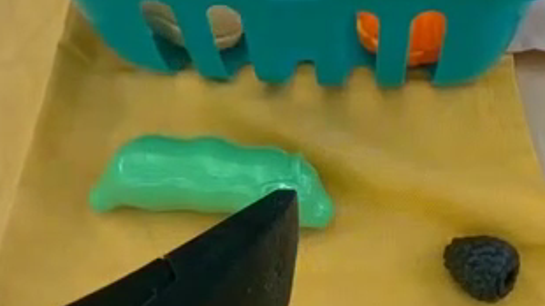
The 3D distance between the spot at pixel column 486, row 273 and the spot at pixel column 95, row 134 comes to 17.0 cm.
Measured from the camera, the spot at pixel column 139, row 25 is 22.6 cm away.
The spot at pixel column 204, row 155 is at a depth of 22.6 cm.
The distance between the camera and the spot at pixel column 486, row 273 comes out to 19.9 cm.
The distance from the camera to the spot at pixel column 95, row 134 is 26.0 cm.
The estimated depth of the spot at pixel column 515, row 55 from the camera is 27.8 cm.
